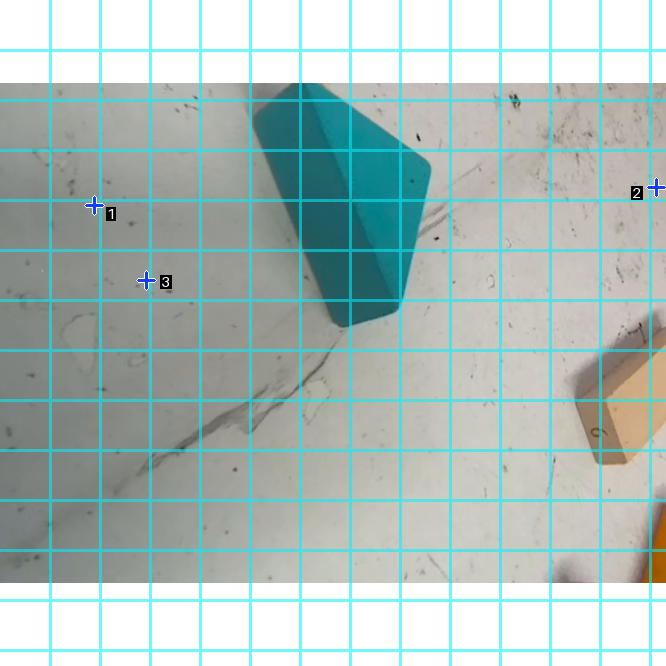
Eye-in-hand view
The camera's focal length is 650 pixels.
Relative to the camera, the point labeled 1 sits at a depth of 16.4 cm.
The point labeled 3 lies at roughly 16.8 cm from the camera.
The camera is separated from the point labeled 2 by 29.1 cm.
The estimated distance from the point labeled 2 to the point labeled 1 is 24.6 cm.
